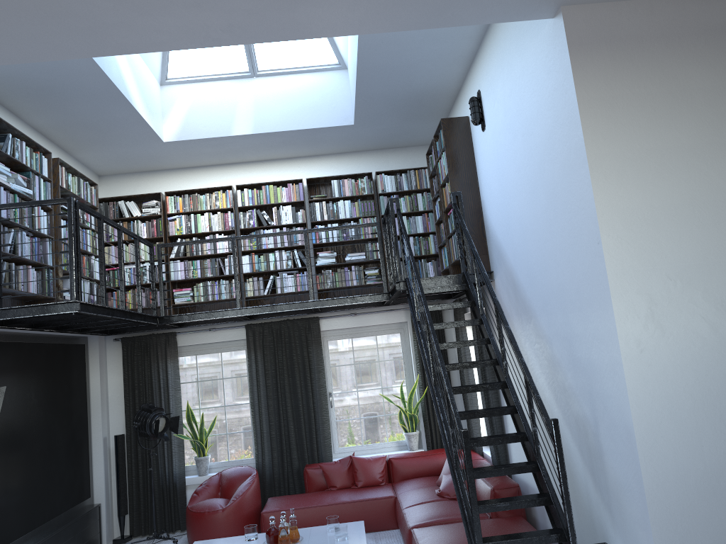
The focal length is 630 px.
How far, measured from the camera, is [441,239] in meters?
7.43

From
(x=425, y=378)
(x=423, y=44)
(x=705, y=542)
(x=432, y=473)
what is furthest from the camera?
(x=425, y=378)

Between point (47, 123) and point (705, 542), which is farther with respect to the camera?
point (47, 123)

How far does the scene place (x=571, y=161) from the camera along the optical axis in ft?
12.8

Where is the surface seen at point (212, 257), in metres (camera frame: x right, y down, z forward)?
(-1.93, 0.14, 8.07)

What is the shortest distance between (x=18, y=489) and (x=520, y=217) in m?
5.09

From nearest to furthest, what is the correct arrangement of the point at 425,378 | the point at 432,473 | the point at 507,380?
1. the point at 507,380
2. the point at 432,473
3. the point at 425,378

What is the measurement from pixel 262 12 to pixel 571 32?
185cm

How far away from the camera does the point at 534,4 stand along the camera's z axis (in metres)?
3.78

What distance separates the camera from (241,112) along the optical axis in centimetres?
739

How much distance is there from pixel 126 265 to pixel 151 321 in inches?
51.9

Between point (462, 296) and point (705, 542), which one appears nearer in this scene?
point (705, 542)

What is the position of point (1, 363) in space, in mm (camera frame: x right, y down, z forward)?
(-3261, 1050, 5671)

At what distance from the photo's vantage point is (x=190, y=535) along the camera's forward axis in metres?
6.81

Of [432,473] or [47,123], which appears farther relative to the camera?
[432,473]

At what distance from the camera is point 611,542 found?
3.89 meters

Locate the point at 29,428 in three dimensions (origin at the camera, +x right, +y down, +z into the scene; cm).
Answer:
(-321, 175, 604)

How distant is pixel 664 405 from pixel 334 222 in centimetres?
521

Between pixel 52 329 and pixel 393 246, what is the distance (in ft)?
11.7

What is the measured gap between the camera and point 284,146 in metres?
7.93

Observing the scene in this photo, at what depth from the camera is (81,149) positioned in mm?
7263

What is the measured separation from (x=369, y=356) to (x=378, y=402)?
59 cm

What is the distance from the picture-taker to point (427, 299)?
8086 mm
